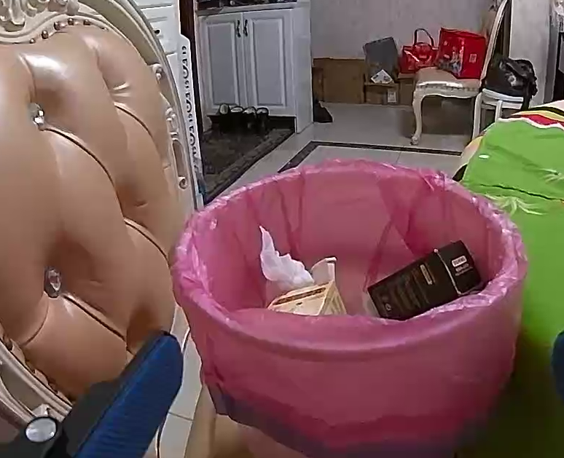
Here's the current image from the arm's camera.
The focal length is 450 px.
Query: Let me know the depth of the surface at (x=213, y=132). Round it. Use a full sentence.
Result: The surface at (x=213, y=132) is at a depth of 345cm.
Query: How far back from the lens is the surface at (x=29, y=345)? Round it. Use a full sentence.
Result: Measured from the camera, the surface at (x=29, y=345) is 28cm away.
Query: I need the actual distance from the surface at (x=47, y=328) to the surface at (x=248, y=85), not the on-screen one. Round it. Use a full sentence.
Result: The real-world distance between the surface at (x=47, y=328) and the surface at (x=248, y=85) is approximately 323cm.
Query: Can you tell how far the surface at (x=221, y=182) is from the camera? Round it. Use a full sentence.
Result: From the viewpoint of this photo, the surface at (x=221, y=182) is 254cm away.
